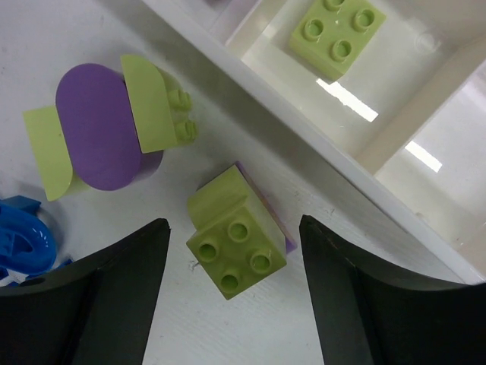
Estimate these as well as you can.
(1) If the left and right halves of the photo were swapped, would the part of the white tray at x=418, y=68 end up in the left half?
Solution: yes
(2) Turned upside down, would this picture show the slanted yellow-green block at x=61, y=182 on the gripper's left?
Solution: no
